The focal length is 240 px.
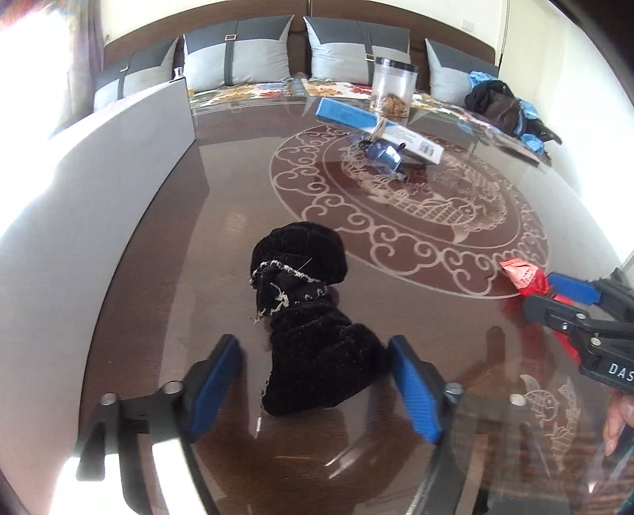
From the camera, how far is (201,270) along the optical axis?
0.15 meters

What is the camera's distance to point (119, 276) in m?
0.15

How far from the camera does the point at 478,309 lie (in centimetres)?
14.0

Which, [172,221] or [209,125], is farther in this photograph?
[209,125]

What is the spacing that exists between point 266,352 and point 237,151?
0.789 feet

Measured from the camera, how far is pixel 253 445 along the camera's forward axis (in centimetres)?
9.3

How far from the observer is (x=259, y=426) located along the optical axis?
0.327 feet

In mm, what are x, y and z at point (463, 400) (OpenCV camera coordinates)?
(52, 43, 63)

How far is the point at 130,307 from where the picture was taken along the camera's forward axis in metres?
0.13

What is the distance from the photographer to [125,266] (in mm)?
152

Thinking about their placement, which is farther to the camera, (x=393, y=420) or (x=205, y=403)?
(x=393, y=420)

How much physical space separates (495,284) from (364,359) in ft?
0.46

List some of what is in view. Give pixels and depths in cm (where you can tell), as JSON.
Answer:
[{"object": "black velvet pouch", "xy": [309, 317], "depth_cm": 10.0}, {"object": "red packet", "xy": [523, 275]}, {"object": "glass table", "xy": [238, 166]}, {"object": "white box wall", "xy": [99, 178]}]

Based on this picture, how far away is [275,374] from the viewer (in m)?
0.09

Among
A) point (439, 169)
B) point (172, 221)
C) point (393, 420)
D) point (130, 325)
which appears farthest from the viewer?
point (439, 169)

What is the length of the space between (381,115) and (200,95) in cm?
91.2

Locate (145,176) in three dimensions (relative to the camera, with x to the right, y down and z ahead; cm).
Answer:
(-15.8, -9.4, 18.1)

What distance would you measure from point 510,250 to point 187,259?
282 millimetres
